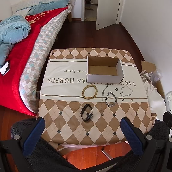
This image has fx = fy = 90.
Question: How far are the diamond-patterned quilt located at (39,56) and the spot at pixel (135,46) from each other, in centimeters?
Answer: 149.9 cm

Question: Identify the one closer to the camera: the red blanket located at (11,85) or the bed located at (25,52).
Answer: The red blanket

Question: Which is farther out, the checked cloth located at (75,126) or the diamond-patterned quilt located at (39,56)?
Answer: The diamond-patterned quilt

